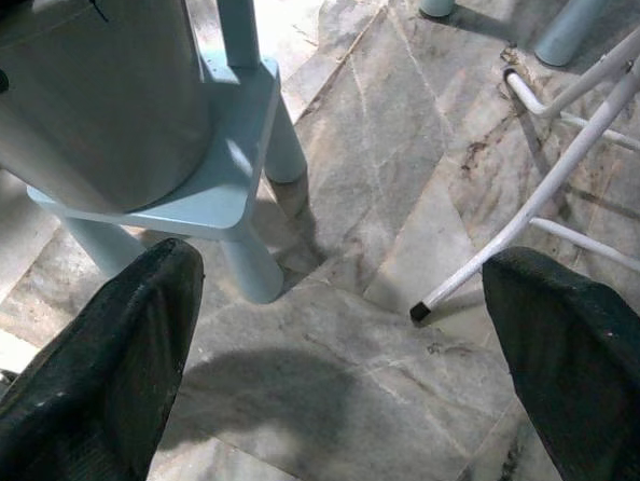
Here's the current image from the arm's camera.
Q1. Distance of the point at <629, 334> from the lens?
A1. 64 mm

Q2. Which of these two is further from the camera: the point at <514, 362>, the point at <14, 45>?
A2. the point at <14, 45>

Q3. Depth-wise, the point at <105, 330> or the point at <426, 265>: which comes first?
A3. the point at <105, 330>

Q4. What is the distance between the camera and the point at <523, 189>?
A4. 858 mm

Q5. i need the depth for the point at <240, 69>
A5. 616 mm

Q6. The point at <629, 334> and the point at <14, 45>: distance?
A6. 358 mm

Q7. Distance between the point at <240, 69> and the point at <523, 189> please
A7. 584 mm

